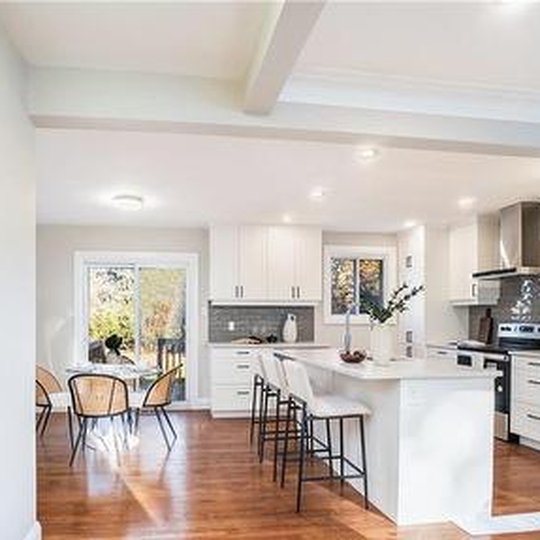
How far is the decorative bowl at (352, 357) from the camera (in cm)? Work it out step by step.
Endpoints: (339, 357), (366, 356)
Actual size: about 19.0 cm
Size in pixels = sqrt((366 - 339)^2 + (357 - 356)^2) = 27 px
Focal length: about 440 px
Distance = focal length * actual size / size in pixels = 440 * 19.0 / 27 = 309.6 cm
